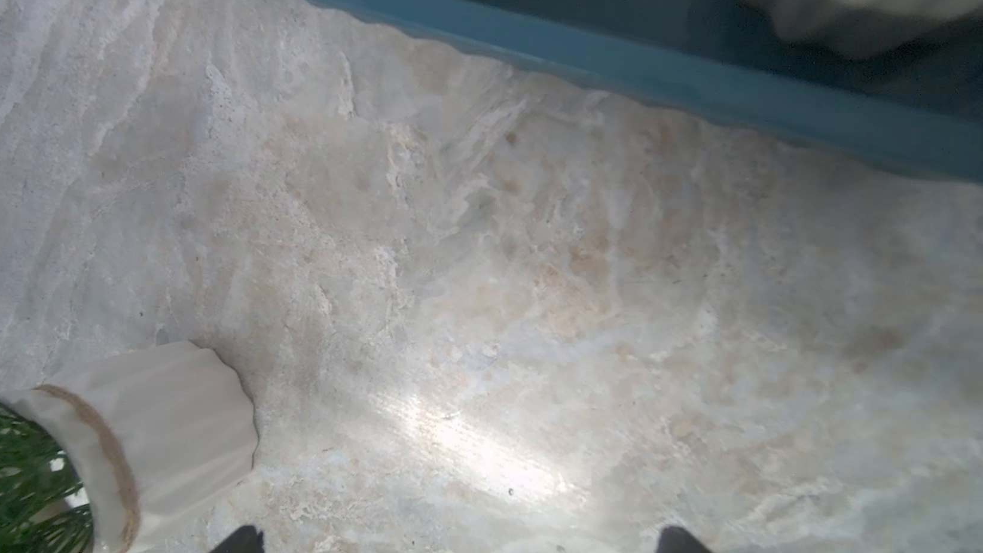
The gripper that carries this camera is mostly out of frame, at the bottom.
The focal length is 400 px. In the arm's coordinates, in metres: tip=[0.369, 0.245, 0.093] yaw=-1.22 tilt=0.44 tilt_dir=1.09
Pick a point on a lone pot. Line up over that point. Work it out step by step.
Lone pot: pixel (164, 431)
Where the gripper would land: (531, 414)
Gap right in the image ≈ -0.160 m
Gap up in the image ≈ -0.011 m
Image right, in the arm's axes = (cos(yaw), sin(yaw)) = (cos(-1.22), sin(-1.22)) = (0.344, -0.939)
Image up, in the arm's axes = (-sin(yaw), cos(yaw)) = (0.939, 0.344)
Move = gap right × image right + gap up × image up = -0.160 × (0.344, -0.939) + (-0.011) × (0.939, 0.344) = (-0.065, 0.146) m
New position = tip + move = (0.369, 0.245) + (-0.065, 0.146) = (0.304, 0.391) m
Distance to move = √((-0.065)² + 0.146²) = 0.160 m
Already lined up (within 0.02 m)? 0.160 ≥ 0.02, so no
